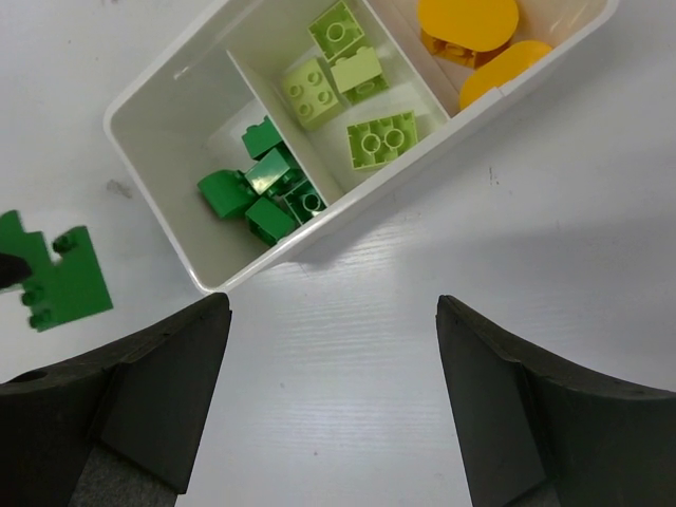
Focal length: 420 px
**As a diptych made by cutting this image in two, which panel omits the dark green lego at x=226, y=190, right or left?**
right

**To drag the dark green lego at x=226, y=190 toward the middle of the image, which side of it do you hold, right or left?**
right

